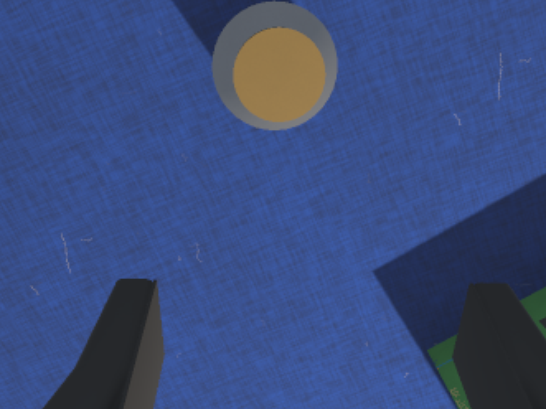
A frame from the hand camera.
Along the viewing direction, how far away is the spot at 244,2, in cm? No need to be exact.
30 cm

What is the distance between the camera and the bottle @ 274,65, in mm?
194 mm

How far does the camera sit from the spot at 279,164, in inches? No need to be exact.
13 in

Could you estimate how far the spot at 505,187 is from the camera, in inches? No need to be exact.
13 in

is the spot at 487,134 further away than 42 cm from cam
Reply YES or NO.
NO

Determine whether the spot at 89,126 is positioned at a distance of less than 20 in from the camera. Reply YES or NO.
YES

